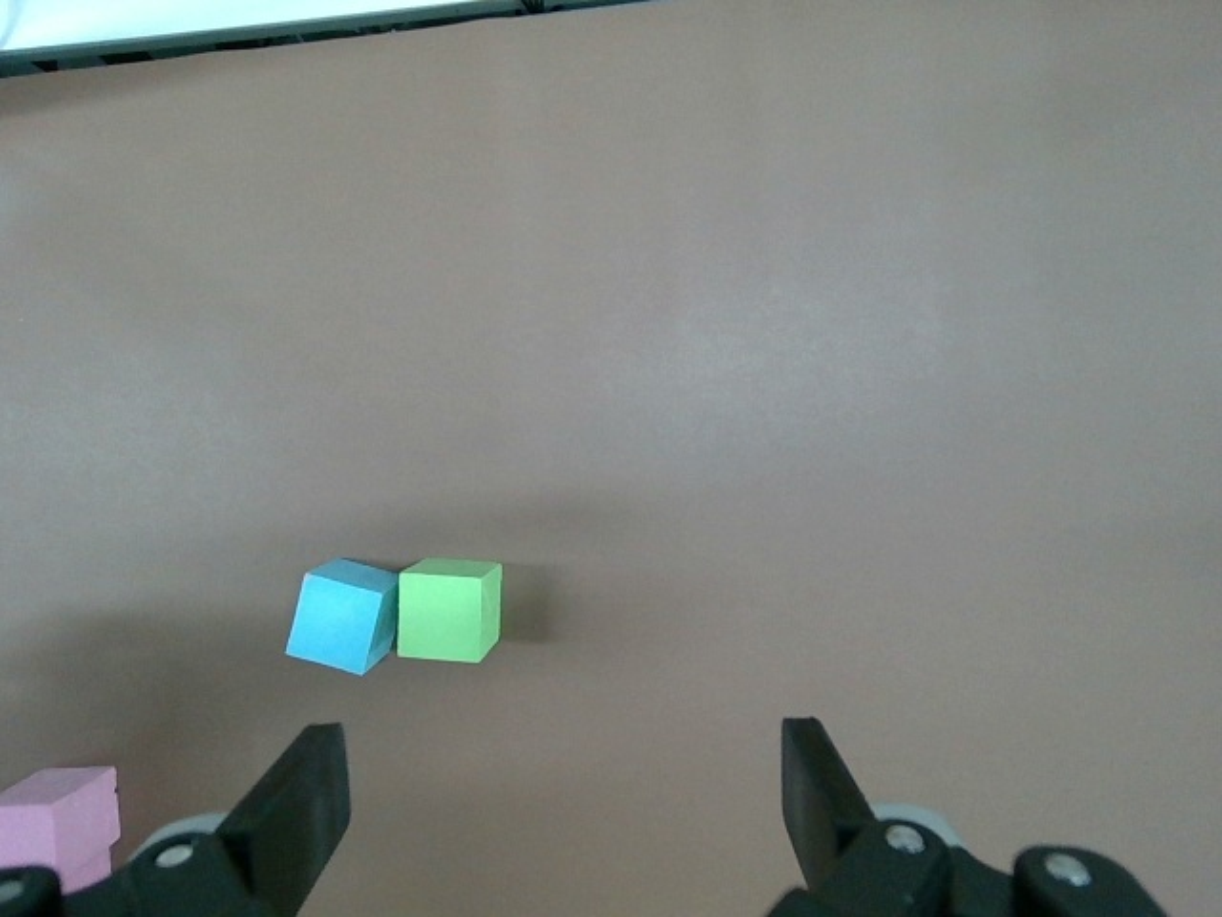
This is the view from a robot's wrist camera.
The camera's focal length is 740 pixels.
**I'm curious how wide the blue block located at 344,618 is. I need it in inches. A rough figure will do. Reply in plain English.**
It's about 3 inches across.

**Is the green block located at 451,612's width bigger than 4 inches? Reply YES or NO.**
NO

**Using depth, how far is the blue block located at 344,618 from the green block located at 451,612, in inches? A rough figure will do. Reply in plain English.**
Estimated: 3 inches.

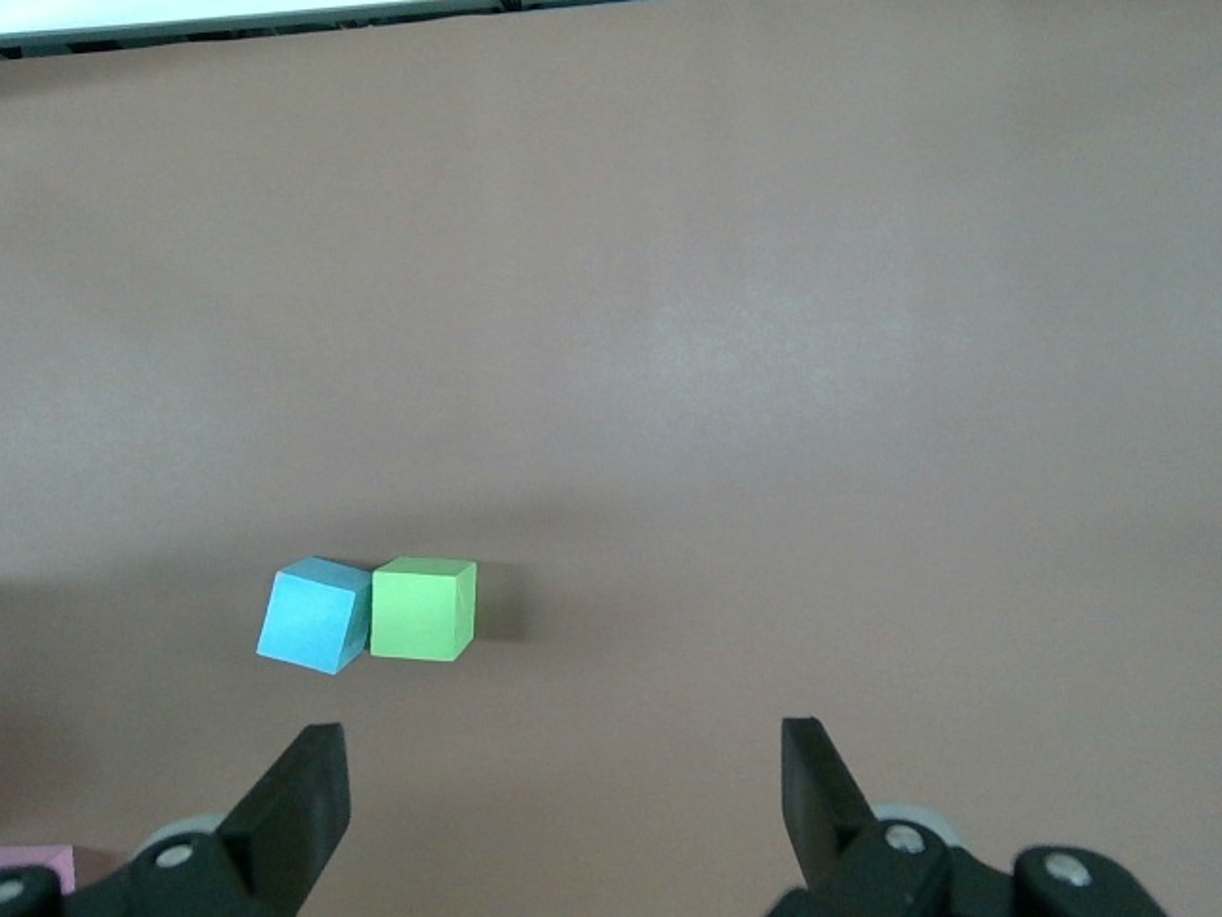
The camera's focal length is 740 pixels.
**I'm curious how wide the light blue block located at 316,618 is. I need it in inches. A rough figure will do. Reply in plain English.**
It's about 3 inches across.

